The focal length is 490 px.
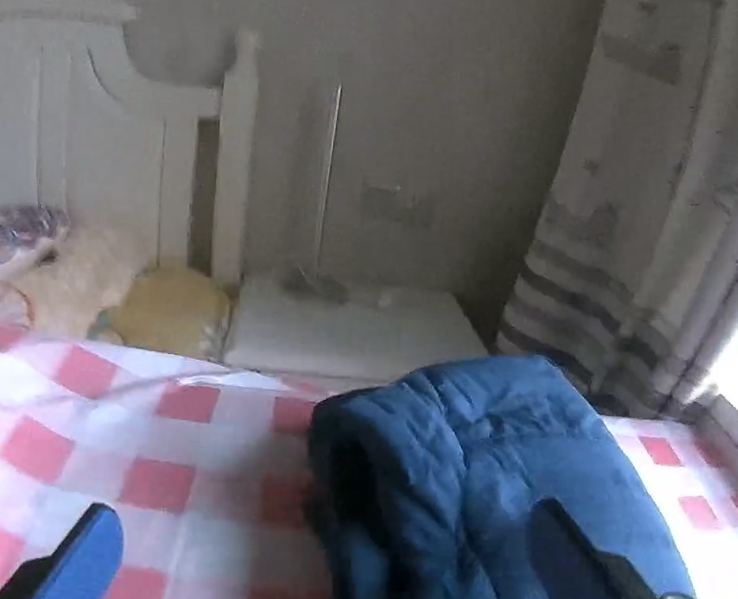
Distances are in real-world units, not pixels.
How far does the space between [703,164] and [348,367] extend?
27.80 inches

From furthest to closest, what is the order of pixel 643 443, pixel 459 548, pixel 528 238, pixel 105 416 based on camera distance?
pixel 528 238
pixel 643 443
pixel 105 416
pixel 459 548

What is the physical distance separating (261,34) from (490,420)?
95.1 cm

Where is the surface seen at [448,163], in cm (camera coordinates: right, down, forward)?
(18.9, -32.3, 111.1)

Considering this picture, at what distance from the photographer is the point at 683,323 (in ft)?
1.960

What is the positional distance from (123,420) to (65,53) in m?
0.925

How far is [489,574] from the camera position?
222 mm

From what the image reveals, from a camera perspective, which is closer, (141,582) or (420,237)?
(141,582)

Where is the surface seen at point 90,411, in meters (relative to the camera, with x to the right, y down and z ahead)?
(-0.267, 0.101, 0.406)

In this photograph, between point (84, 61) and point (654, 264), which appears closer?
point (654, 264)

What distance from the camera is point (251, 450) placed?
1.359 ft

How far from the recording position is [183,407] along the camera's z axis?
0.449m

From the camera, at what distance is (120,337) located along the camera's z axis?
31.97 inches

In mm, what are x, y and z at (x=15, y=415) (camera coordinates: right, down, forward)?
(-319, 95, 348)

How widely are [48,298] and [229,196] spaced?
461mm

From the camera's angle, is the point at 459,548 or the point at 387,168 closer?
the point at 459,548

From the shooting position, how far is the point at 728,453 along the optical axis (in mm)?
544

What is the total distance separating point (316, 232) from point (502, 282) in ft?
1.625

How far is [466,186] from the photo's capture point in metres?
1.138

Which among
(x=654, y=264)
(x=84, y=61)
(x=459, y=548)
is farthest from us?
(x=84, y=61)

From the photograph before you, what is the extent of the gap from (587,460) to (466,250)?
922mm

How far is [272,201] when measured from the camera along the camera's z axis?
1.090 metres

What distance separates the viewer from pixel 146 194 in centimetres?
102.0
